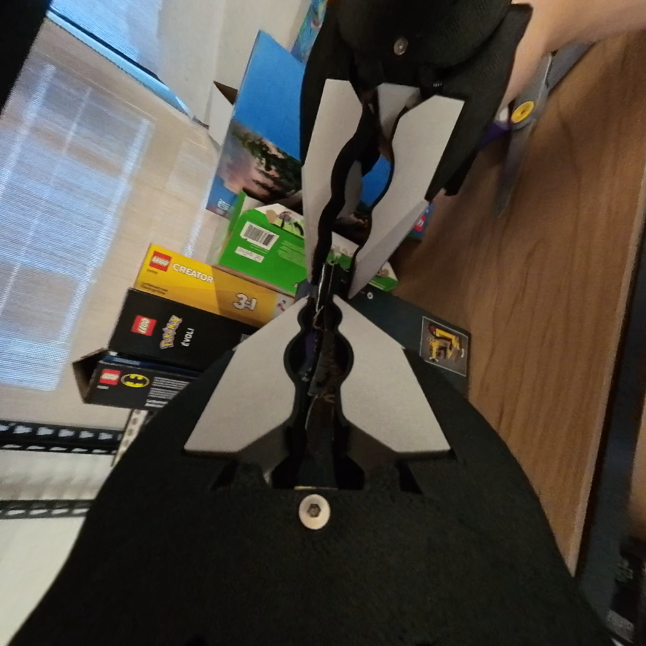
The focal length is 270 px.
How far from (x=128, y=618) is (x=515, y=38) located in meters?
0.197

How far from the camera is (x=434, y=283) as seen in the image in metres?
0.275

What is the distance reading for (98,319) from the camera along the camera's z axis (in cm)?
53.5

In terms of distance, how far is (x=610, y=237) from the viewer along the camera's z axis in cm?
16.7

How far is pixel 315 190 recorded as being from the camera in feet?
0.486

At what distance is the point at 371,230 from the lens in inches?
5.58

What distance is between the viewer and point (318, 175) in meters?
0.146

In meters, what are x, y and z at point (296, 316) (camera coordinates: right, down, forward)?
(-0.011, -0.003, 0.114)

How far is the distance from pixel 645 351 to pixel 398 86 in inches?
7.89

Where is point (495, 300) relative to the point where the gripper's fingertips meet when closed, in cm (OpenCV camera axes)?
(13.8, -0.3, 6.3)

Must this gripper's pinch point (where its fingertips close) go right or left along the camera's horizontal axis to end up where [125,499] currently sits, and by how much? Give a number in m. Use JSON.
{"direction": "left", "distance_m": 0.040}

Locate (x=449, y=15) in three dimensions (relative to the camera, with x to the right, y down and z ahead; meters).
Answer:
(0.051, -0.124, 0.109)

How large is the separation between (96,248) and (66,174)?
13.9 cm

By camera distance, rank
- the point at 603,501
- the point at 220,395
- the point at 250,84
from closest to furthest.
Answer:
the point at 220,395, the point at 603,501, the point at 250,84

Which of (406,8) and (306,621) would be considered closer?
(306,621)

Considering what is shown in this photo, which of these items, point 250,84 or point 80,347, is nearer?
point 250,84

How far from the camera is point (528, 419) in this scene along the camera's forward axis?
6.85 inches

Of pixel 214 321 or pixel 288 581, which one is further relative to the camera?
pixel 214 321

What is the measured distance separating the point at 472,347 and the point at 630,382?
0.086 meters

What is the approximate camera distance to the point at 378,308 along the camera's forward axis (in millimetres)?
177

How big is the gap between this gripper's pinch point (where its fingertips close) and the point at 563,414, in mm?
159

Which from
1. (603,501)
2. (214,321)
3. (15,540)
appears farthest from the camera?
(15,540)

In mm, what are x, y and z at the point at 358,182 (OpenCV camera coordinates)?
(23, -93, 179)

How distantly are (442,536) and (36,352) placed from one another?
69.4 cm

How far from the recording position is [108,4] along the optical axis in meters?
0.533

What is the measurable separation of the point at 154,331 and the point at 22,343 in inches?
14.30

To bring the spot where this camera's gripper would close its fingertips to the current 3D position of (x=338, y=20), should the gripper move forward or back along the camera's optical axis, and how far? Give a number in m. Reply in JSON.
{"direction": "back", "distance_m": 0.028}
